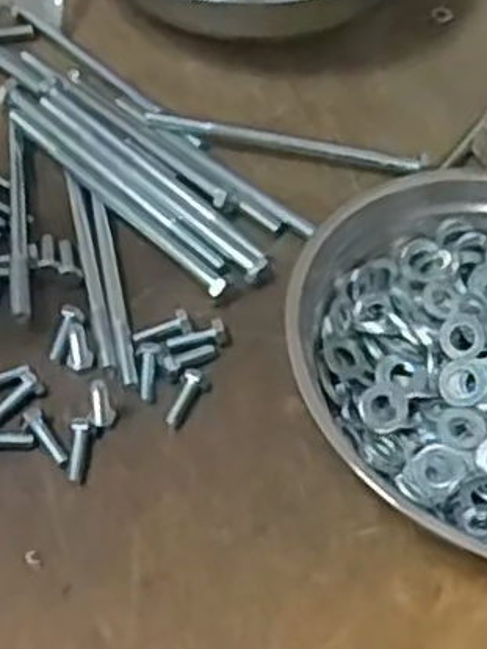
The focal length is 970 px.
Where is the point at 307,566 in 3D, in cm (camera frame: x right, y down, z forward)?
(2.9, 11.0, 43.3)

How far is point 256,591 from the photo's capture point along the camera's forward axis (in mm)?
424

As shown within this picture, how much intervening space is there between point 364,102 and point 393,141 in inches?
1.80

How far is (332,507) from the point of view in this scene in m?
0.454

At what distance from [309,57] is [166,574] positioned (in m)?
0.396

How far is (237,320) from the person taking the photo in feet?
1.713

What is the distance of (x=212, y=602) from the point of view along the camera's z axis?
16.54 inches

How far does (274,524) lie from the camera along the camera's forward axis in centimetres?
44.6

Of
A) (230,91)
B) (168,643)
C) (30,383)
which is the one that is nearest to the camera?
(168,643)

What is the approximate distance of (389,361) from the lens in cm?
47.7

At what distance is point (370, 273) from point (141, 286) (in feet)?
0.415

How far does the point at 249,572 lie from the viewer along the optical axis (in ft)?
1.408

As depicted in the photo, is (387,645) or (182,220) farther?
(182,220)

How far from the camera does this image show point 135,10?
2.258ft

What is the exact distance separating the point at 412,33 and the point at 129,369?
35.7cm

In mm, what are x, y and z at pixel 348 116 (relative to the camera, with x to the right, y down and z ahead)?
(67, -132, 634)

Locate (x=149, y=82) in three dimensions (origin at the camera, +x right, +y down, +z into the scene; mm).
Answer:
(-60, -154, 636)

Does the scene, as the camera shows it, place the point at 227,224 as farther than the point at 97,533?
Yes

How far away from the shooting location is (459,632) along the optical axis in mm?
420

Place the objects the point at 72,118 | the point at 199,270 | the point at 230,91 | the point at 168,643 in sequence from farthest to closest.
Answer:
1. the point at 230,91
2. the point at 72,118
3. the point at 199,270
4. the point at 168,643

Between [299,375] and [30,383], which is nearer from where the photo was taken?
[299,375]

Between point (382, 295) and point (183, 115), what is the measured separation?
19.4 cm

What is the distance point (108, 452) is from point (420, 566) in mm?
155
